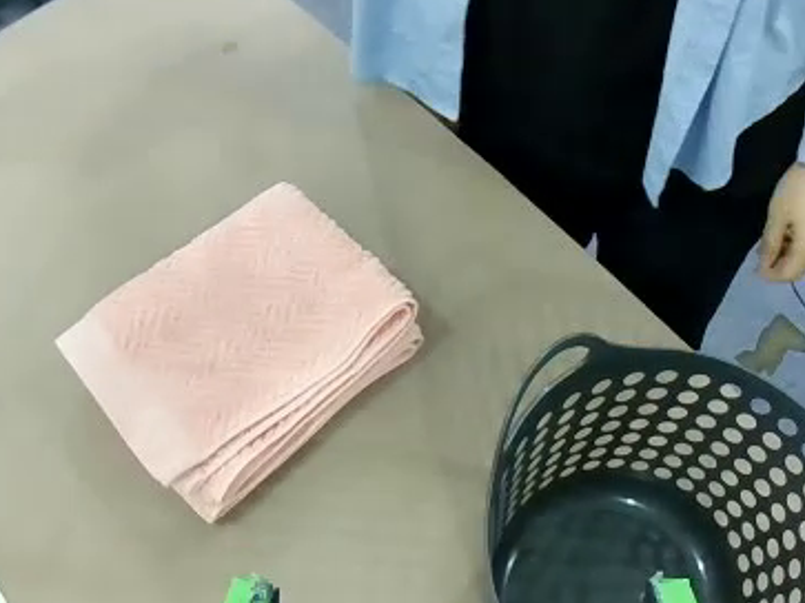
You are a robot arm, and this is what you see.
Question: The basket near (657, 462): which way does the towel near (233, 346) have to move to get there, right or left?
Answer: right

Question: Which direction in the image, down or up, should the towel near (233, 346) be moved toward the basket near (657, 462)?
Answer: down

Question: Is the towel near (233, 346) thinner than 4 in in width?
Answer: no

